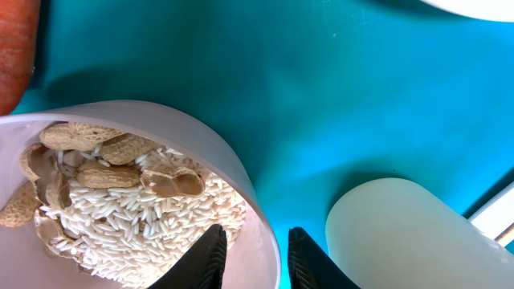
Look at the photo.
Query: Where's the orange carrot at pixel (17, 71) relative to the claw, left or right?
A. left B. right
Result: A
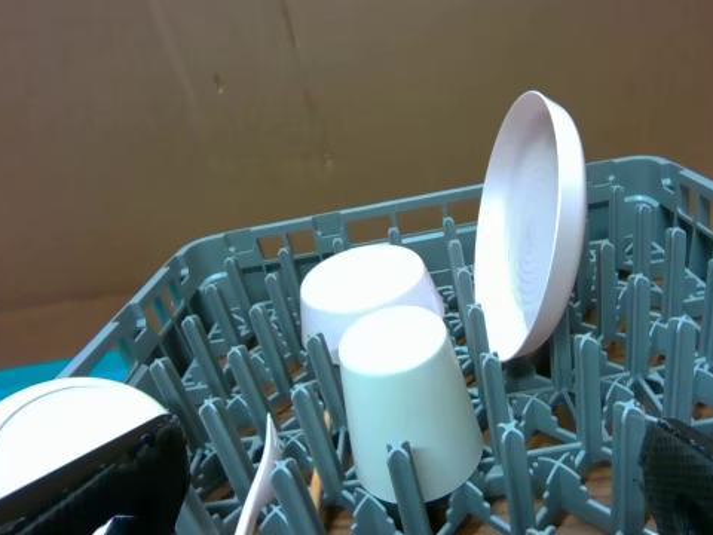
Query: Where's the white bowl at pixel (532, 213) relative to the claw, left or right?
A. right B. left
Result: A
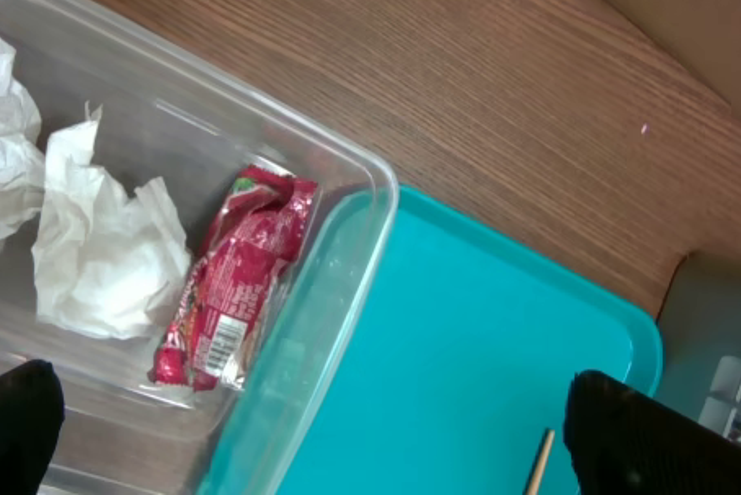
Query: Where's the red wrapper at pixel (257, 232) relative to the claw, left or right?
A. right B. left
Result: B
